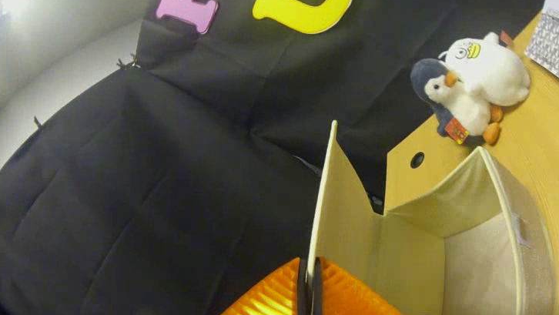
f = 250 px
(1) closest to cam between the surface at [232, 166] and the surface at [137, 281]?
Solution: surface at [137, 281]
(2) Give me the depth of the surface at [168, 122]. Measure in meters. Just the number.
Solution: 0.947
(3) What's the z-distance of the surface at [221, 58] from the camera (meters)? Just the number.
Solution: 0.917
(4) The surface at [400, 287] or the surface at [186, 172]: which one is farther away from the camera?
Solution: surface at [186, 172]
